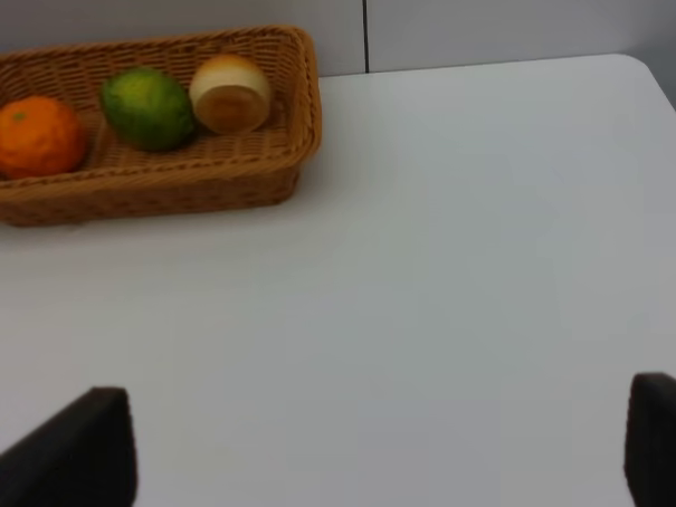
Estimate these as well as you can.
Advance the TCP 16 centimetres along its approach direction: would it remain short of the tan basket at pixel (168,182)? Yes
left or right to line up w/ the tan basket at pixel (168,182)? left
